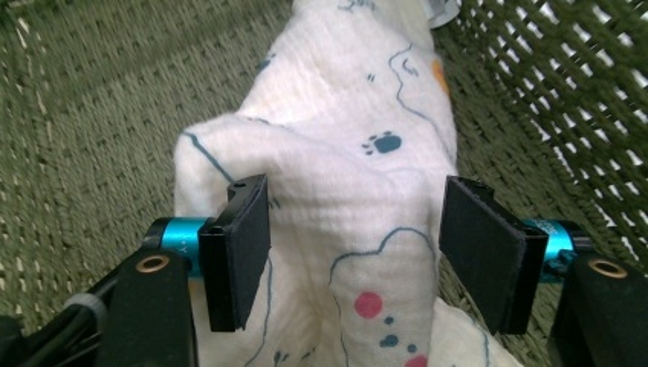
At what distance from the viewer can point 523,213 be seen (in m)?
0.166

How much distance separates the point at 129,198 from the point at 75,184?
3.4 centimetres

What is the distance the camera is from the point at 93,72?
8.00 inches

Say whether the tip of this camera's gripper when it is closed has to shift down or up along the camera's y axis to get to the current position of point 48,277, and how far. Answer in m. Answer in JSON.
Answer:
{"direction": "down", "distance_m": 0.036}

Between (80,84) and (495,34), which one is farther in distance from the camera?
(80,84)

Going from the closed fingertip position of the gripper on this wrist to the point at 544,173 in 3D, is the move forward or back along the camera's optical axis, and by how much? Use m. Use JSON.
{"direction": "forward", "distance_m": 0.056}

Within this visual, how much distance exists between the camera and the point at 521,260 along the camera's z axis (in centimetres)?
6.7

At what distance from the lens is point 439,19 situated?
0.196 metres

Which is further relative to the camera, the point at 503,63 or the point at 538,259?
the point at 503,63

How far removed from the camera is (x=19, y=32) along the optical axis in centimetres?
21.7

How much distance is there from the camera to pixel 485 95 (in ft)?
0.600

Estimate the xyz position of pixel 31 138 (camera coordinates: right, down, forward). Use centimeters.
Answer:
(-16.5, -2.5, 18.6)

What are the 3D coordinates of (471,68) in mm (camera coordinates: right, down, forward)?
(84, -66, 187)

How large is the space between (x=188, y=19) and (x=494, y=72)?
0.614 feet

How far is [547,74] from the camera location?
0.151 metres

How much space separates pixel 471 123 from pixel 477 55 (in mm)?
41

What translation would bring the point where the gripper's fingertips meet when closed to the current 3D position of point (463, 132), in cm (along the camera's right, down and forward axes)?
(6.6, -3.5, 6.5)

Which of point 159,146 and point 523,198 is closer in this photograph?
point 523,198

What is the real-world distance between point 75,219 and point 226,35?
137 mm

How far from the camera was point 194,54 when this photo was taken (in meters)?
0.202

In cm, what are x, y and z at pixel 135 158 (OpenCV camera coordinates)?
(-10.7, -1.4, 18.7)

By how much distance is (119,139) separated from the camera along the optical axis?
19.1cm

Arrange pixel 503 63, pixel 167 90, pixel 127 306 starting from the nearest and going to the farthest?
1. pixel 127 306
2. pixel 503 63
3. pixel 167 90

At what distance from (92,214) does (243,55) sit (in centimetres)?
12.4

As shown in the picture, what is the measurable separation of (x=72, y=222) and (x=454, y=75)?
0.228m

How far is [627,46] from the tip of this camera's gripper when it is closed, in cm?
11.2

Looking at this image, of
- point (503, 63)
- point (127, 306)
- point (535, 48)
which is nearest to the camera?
point (127, 306)
